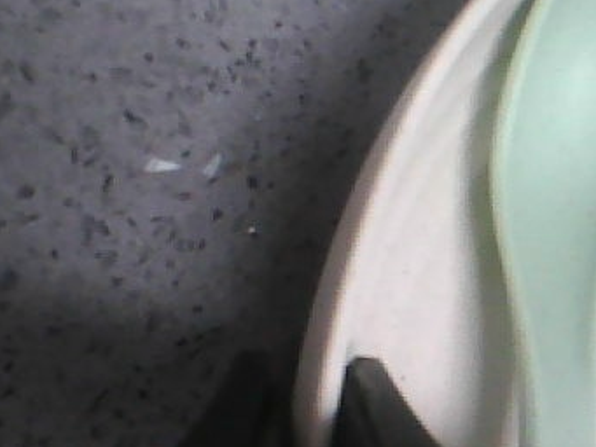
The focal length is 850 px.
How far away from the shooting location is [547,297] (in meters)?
0.166

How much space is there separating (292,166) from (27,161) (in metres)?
0.043

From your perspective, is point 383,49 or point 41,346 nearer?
point 41,346

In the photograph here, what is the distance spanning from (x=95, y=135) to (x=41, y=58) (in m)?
0.013

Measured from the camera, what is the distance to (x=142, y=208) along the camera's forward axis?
13.0 centimetres

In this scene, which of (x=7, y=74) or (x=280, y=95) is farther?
(x=280, y=95)

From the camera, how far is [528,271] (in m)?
0.163

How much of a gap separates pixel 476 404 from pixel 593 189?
0.050 metres

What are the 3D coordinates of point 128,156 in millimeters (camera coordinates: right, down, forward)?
(-25, -10, 129)

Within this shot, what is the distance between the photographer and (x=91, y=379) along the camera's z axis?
12.3 centimetres

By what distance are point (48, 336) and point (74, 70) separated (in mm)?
39

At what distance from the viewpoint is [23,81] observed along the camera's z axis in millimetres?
123

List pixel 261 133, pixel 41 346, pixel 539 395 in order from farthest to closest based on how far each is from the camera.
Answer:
pixel 539 395 > pixel 261 133 > pixel 41 346

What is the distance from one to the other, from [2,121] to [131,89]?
0.065 ft

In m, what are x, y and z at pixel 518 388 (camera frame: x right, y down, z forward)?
(0.042, 0.032, 0.164)

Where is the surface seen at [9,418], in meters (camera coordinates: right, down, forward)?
(-0.039, 0.026, 0.117)

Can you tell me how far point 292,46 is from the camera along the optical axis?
5.76 inches

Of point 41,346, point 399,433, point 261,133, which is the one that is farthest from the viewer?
point 261,133

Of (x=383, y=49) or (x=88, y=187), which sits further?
(x=383, y=49)

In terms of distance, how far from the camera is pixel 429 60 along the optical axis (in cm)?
13.2

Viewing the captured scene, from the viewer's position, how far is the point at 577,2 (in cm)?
16.1

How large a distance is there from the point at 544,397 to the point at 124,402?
83 mm

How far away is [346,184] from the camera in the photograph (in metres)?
0.149
